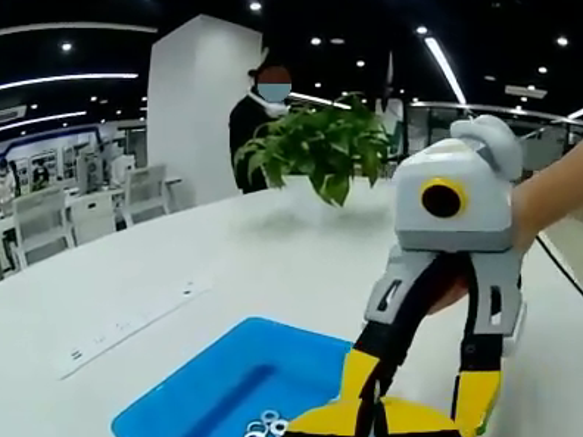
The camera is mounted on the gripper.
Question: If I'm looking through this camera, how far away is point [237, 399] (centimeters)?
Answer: 23.1 cm.

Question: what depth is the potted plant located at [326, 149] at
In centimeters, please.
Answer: 70.9 cm.

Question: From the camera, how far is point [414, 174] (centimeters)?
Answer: 16.5 cm.

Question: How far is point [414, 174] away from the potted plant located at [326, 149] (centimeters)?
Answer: 56.1 cm.

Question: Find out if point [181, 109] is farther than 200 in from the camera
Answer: No.

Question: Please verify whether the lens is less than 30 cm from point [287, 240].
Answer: No.

